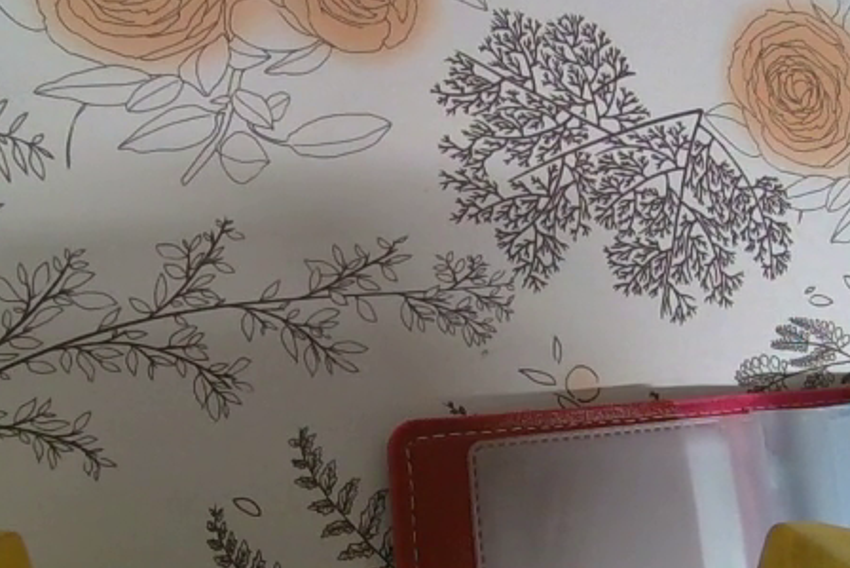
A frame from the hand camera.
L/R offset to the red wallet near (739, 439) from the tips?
right 0.07 metres
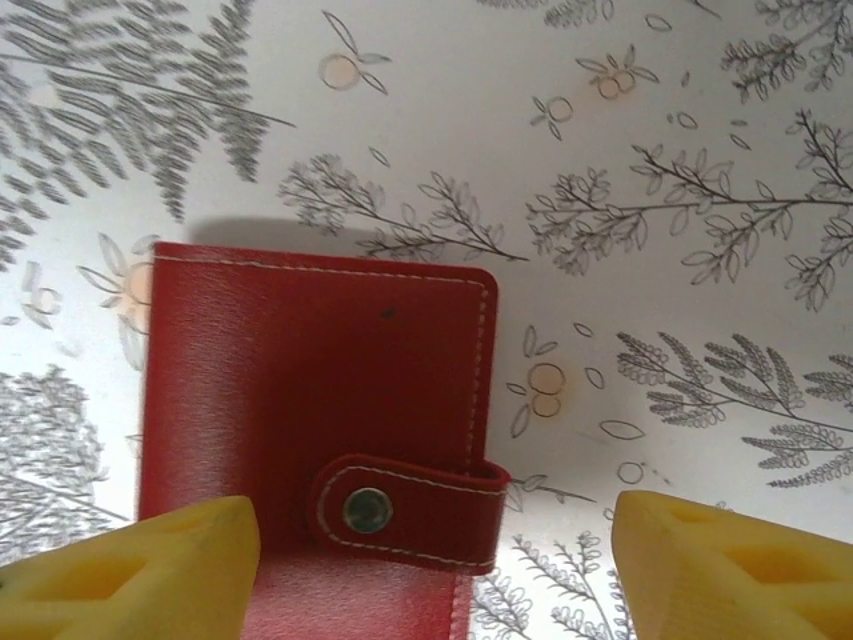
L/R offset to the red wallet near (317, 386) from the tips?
left 0.02 metres
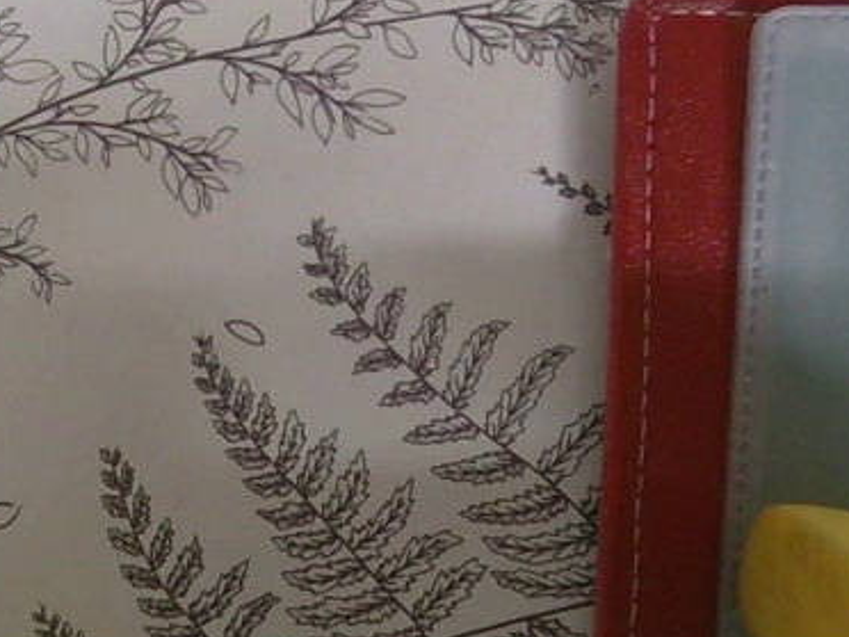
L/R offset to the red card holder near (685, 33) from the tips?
right 0.04 metres
